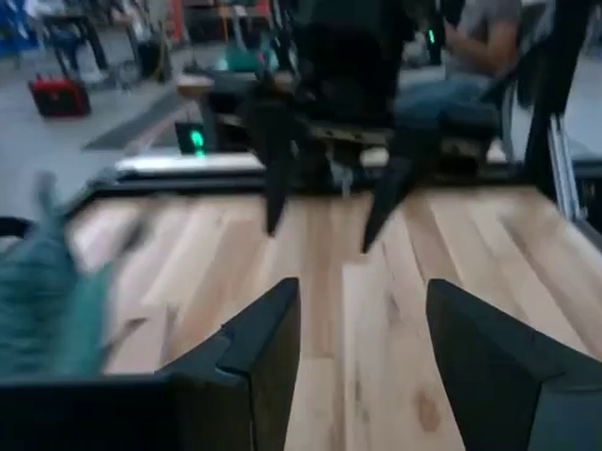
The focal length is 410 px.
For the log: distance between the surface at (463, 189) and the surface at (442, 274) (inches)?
9.3 inches
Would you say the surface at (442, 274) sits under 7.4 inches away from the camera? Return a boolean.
false
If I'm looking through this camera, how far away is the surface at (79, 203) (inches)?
26.6 inches
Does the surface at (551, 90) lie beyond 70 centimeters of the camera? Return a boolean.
false
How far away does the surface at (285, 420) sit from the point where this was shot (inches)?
3.4 inches
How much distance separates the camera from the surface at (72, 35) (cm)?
489.9 centimeters
